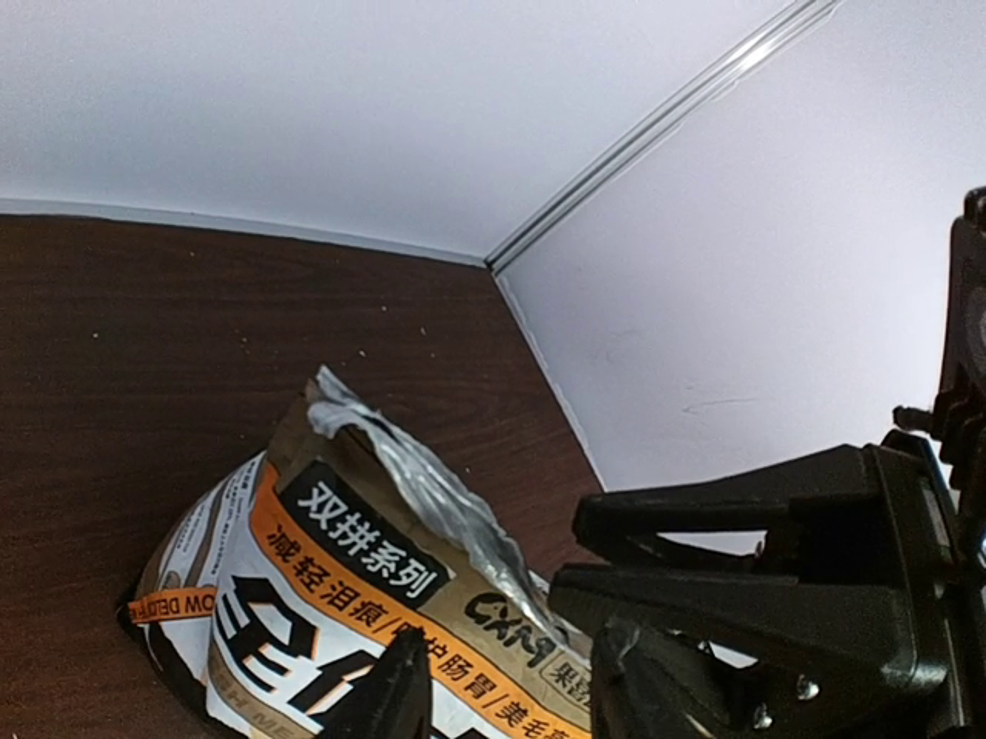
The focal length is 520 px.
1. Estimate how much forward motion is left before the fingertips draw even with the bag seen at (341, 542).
Measured along the approach axis, the fingertips are short of the bag seen at (341, 542) by 2.0 in.
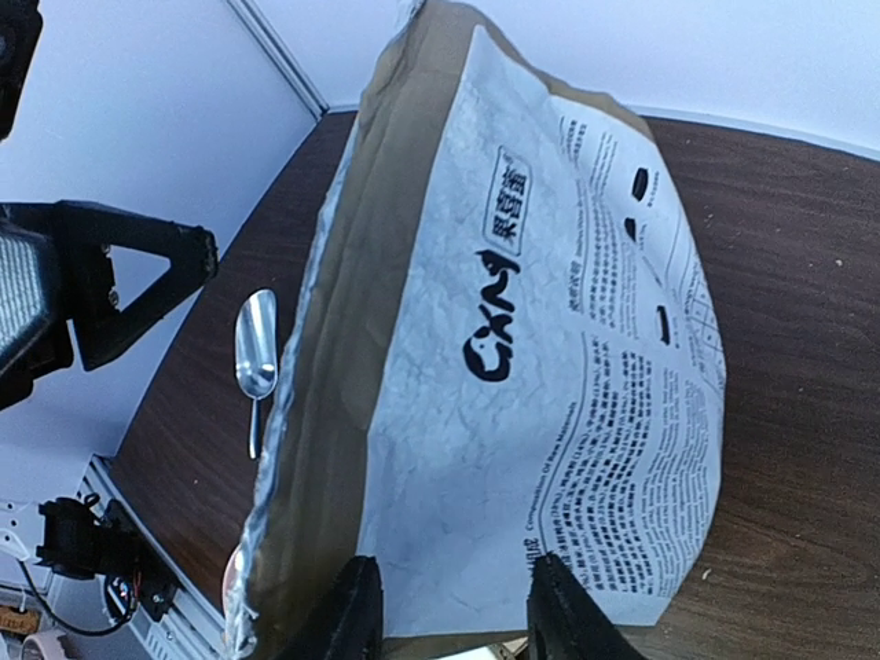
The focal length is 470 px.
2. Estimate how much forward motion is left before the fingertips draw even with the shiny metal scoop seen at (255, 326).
Measured along the approach axis, the fingertips are short of the shiny metal scoop seen at (255, 326) by 14.5 in.
